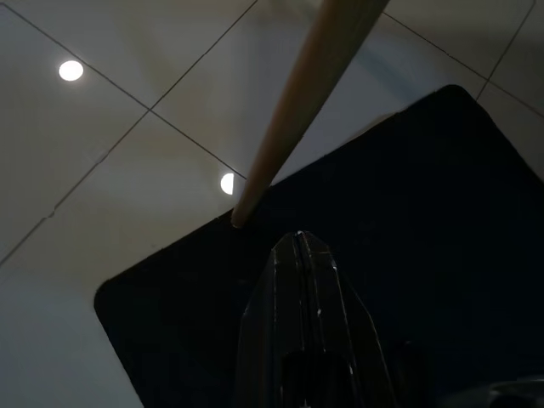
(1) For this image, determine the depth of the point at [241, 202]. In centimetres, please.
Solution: Approx. 56.1 centimetres.
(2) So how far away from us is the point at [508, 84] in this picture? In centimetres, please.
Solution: Approx. 85.5 centimetres.
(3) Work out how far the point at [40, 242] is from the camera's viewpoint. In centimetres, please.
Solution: Approx. 59.9 centimetres.
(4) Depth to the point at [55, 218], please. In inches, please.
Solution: Approx. 24.1 inches.
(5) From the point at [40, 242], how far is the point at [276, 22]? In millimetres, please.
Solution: Approx. 684 millimetres.
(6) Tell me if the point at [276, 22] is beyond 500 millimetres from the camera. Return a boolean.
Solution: True
